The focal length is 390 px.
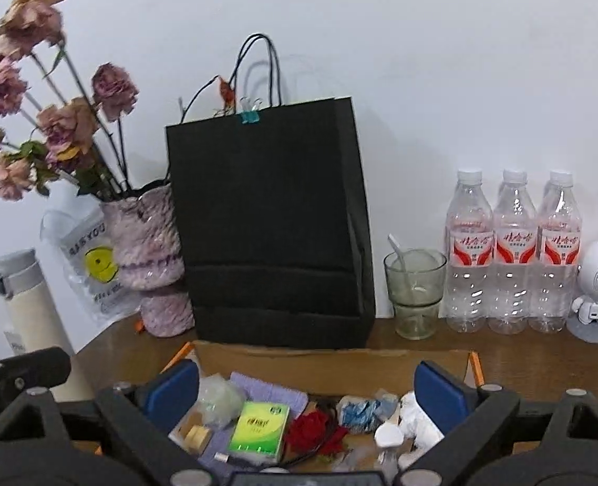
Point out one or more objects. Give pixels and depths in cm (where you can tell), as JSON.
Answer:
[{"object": "cream flask", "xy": [28, 304], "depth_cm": 37.5}, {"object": "glass cup", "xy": [414, 288]}, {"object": "tissue pack", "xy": [259, 430], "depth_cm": 35.1}, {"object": "black paper bag", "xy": [275, 220], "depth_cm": 47.9}, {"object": "blue-white wrapper", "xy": [364, 412], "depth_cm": 37.3}]

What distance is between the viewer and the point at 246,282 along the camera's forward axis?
0.521 metres

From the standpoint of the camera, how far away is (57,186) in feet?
2.383

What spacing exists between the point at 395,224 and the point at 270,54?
298mm

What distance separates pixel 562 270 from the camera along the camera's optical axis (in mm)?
429

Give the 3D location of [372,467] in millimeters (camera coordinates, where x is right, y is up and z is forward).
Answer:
(67, -205, 312)

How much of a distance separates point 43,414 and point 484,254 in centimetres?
49.3

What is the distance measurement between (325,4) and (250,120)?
196 mm

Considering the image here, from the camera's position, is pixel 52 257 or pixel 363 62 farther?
pixel 52 257

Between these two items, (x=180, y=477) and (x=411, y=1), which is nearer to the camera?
(x=180, y=477)

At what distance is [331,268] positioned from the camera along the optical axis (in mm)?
466

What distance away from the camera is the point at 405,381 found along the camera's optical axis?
38.5 centimetres

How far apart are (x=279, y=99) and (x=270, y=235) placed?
0.645 ft

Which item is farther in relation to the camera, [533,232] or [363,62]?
[363,62]

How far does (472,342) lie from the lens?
0.486m

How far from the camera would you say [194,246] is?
1.742 ft

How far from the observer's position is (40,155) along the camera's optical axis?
1.646 feet

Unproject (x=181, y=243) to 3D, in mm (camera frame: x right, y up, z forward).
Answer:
(-166, 0, 536)
